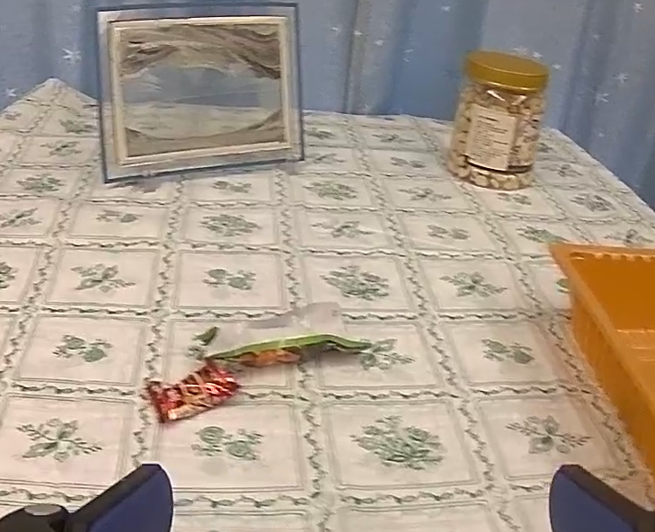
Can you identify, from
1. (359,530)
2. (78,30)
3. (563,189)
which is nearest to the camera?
(359,530)

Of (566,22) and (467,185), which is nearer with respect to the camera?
(467,185)

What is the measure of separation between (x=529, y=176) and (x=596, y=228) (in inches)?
4.29

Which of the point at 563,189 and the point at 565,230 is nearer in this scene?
the point at 565,230

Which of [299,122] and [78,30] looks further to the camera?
[78,30]

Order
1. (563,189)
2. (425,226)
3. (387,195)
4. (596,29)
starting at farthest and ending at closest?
(596,29)
(563,189)
(387,195)
(425,226)

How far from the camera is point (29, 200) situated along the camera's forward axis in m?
0.603

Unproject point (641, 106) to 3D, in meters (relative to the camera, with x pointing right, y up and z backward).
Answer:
(0.547, 0.288, -1.069)

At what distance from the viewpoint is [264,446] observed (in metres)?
0.383

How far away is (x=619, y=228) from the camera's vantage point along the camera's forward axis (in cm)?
68.5

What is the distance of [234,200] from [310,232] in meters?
0.094

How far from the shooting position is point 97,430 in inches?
14.89

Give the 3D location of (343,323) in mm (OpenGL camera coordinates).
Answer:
(12, -42, -493)

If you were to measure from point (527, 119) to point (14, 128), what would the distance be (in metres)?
0.609

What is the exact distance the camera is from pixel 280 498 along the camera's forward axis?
0.351 m

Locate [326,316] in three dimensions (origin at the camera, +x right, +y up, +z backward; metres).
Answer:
(-0.001, -0.036, -0.481)

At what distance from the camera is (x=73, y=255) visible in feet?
1.752

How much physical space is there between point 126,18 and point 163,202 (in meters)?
0.189

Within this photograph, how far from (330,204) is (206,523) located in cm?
39.2

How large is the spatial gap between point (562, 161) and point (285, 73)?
0.387m

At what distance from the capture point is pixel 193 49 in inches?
25.62

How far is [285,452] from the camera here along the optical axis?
1.249 feet

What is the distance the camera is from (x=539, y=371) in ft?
1.537
